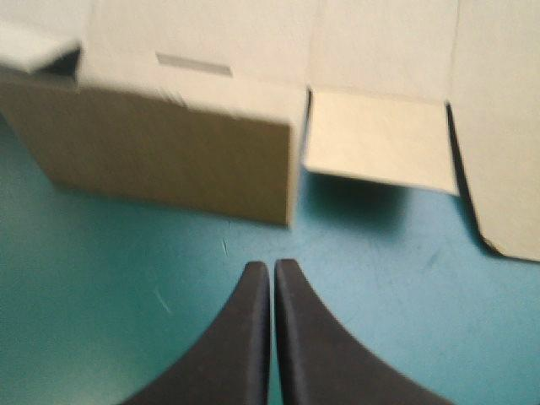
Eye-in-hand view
the counter at (380, 286) z-depth - 28.8 centimeters
measured distance the raised wall at (169, 153) to pixel (82, 324) - 13.4 centimeters
estimated 3D distance, the counter at (380, 286) to pixel (120, 168) - 19.4 centimeters
the raised wall at (169, 153) observed depth - 25.3 centimeters
direct distance pixel (87, 94)–pixel (25, 211) - 14.1 centimeters
